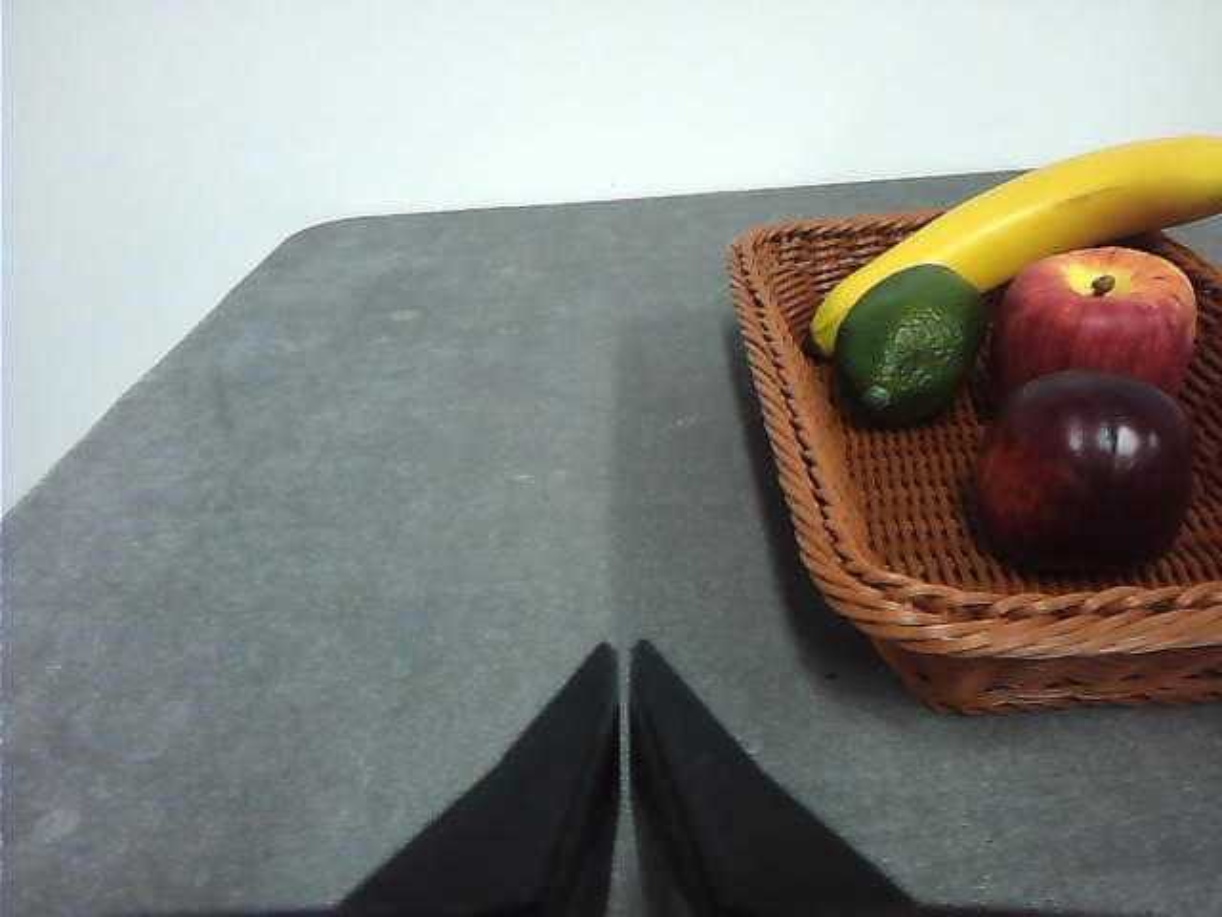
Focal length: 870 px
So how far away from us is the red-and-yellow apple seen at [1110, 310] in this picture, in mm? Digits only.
304

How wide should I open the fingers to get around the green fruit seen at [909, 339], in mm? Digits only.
52

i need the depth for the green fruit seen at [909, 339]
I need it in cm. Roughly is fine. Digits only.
34

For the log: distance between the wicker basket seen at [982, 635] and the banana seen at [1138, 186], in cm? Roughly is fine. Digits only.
26

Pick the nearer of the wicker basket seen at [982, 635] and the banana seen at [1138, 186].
wicker basket

